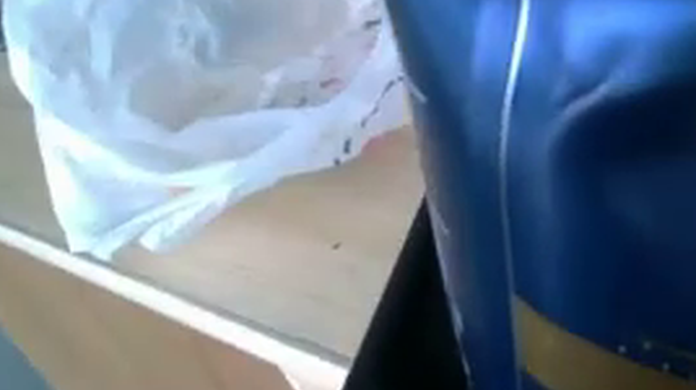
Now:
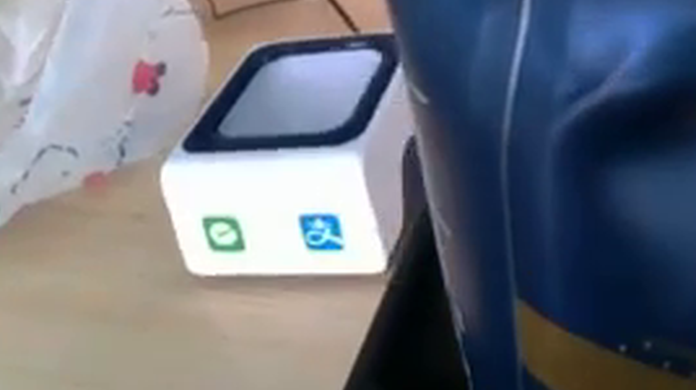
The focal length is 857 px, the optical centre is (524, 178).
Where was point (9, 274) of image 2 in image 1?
[360, 209]
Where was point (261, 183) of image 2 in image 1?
hidden
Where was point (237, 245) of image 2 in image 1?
hidden
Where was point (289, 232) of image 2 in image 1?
hidden
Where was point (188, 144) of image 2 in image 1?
hidden
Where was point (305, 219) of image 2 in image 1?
hidden
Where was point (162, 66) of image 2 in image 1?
out of view
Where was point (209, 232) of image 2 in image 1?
hidden
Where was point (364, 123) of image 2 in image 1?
out of view
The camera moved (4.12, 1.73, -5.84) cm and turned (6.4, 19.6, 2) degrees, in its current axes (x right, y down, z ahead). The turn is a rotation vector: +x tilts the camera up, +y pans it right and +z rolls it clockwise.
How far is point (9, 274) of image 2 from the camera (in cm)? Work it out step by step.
Same point in image 1: (360, 209)
Lens distortion: small
With the camera's turn undone = (360, 209) rotated by (-6.4, -19.6, -2) degrees = (19, 330)
Disparity in y = 330 - 274 = 56 px
Pixels from centre = 330 - 178 = 152 px
Depth = (focal length * move down - pixels from centre * move ahead) / disparity = (857 * 1.73 - 152 * (-5.84)) / 56 = (1482.61 - (-887.68)) / 56 = 2370.29 / 56 = 42.3 cm
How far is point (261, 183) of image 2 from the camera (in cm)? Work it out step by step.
Same point in image 1: hidden, so can't triangulate
Depth ≈ 35.3 cm
